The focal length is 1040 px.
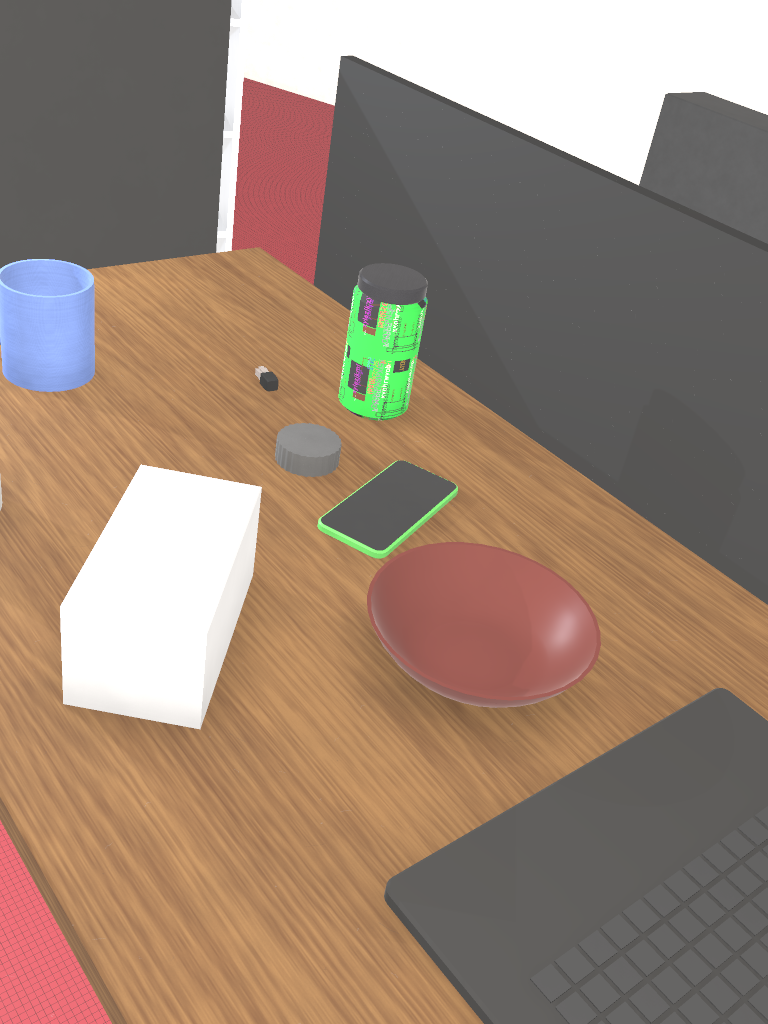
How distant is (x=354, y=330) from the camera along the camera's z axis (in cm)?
100.9

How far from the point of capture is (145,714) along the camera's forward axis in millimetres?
683

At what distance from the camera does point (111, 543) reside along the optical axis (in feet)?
2.278

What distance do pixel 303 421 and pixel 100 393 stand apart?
19.9 cm

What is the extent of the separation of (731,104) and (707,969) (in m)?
3.537

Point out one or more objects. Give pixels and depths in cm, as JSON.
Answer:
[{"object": "plug", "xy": [267, 379], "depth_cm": 106.2}, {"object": "phone", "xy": [388, 509], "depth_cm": 91.3}]

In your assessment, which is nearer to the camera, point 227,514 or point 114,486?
point 227,514

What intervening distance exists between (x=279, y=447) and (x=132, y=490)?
0.225m

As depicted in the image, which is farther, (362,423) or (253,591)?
(362,423)

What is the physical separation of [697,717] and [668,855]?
0.133 meters

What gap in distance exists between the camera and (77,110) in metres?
1.264

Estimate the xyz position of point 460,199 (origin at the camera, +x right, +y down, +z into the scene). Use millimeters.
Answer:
(89, -363, 1214)

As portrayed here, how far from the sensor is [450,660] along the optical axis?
772 millimetres

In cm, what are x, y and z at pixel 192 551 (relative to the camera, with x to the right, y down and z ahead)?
(-12.8, 2.6, 70.0)

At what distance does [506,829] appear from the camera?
2.108 ft

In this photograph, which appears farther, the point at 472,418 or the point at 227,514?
the point at 472,418

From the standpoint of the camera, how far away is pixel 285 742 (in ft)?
2.260

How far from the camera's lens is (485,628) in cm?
80.8
